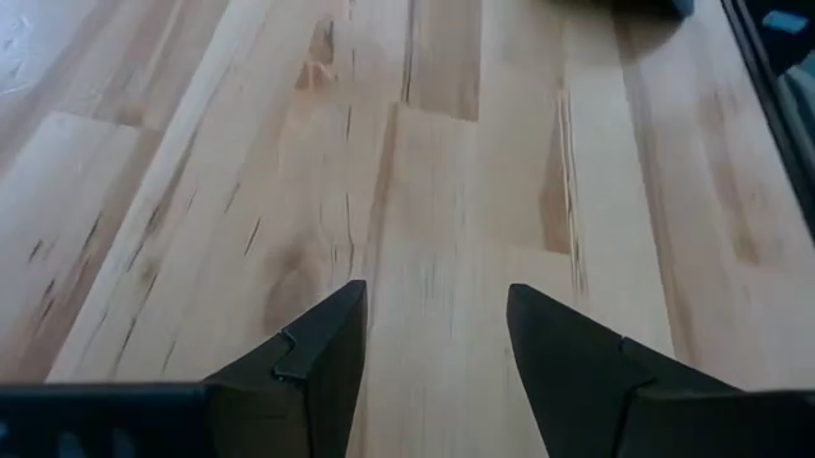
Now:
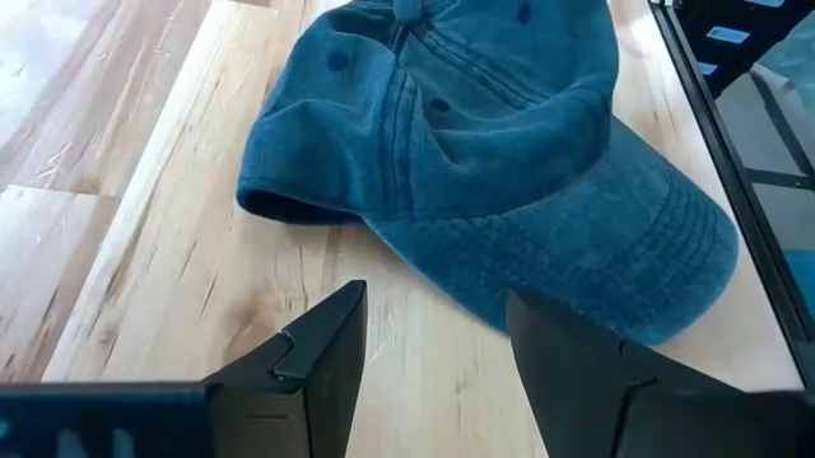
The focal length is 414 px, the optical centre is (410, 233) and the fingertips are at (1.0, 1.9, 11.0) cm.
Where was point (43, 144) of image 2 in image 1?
[87, 72]
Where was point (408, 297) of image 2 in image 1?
[456, 254]
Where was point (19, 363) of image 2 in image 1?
[60, 289]
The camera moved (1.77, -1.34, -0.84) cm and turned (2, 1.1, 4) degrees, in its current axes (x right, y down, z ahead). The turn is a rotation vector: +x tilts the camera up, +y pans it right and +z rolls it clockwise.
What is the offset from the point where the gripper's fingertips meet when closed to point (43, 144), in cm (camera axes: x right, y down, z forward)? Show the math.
Same point in image 1: (87, 72)
Lens distortion: small
With the camera's turn undone = (87, 72) rotated by (-2, -1.1, -4) degrees = (68, 109)
Parallax in y = 109 - 144 = -35 px
Pixels from centre = 109 - 233 = -124 px
Depth = (focal length * move down - pixels from centre * move ahead) / parallax = (414 * (-1.34) - (-124) * (-0.84)) / (-35) = (-554.76 - 104.16) / (-35) = -658.92 / (-35) = 18.8 cm
Right of the camera ≈ -16.9 cm
Down from the camera ≈ -4.1 cm
Offset = (right, down, depth) - fingertips = (-16.9, -4.1, 18.8) - (1.0, 1.9, 11.0) = (-17.9, -6.0, 7.8) cm
Is that point where the fingertips would close? no
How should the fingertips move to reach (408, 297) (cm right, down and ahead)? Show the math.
Same point in image 1: (456, 254)
Lens distortion: small
With the camera's turn undone = (456, 254) rotated by (-2, -1.1, -4) degrees = (450, 265)
Parallax in x = 450 - 408 = 42 px
Pixels from centre = 450 - 410 = 40 px
Depth = (focal length * move right - pixels from centre * move ahead) / parallax = (414 * 1.77 - 40 * (-0.84)) / 42 = (732.78 - (-33.6)) / 42 = 766.38 / 42 = 18.2 cm
Right of the camera = (x - centre x) * depth / focal length = (408 - 410) * 18.2 / 414 = -0.1 cm
Down from the camera = (y - centre y) * depth / focal length = (297 - 233) * 18.2 / 414 = 2.8 cm
Offset = (right, down, depth) - fingertips = (-0.1, 2.8, 18.2) - (1.0, 1.9, 11.0) = (-1.1, 0.9, 7.2) cm
Is that point where the fingertips would close? no
